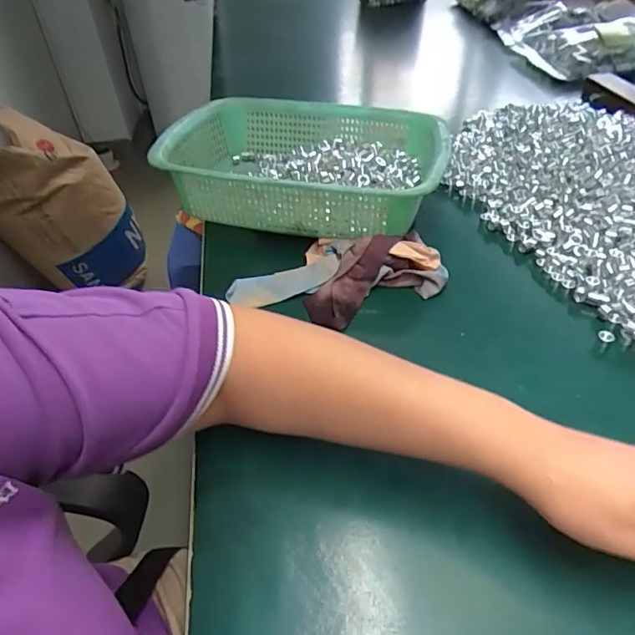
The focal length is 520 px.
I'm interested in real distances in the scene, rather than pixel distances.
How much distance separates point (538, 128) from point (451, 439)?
51.6 cm

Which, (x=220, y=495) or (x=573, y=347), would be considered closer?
(x=220, y=495)

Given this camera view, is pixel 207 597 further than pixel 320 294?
No

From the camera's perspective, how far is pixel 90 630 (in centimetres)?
25.7

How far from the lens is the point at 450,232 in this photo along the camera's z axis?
0.571 meters

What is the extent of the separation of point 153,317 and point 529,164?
489 mm

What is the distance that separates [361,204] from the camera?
0.493 metres

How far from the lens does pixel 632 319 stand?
43.3 cm

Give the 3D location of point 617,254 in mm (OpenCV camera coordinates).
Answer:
(280, -59, 484)

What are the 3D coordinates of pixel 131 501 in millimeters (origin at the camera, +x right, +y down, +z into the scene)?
(-187, 186, 521)

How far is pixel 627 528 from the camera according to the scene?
0.256 m

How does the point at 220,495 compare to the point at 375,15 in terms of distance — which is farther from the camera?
the point at 375,15

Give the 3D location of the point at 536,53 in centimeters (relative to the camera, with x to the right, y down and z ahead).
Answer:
(40.1, -48.3, 94.6)

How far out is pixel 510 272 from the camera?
0.516 meters

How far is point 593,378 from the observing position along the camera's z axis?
0.414 m

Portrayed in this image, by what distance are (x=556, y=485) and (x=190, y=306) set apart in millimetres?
227

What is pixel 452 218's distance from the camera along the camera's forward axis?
23.58 inches

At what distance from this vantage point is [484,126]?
0.744 m

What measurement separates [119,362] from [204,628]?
0.150 meters

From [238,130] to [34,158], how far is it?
94.0 centimetres

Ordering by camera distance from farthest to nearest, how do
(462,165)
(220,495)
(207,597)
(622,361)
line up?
(462,165), (622,361), (220,495), (207,597)

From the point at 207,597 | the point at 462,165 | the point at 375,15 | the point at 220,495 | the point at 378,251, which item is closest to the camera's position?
the point at 207,597
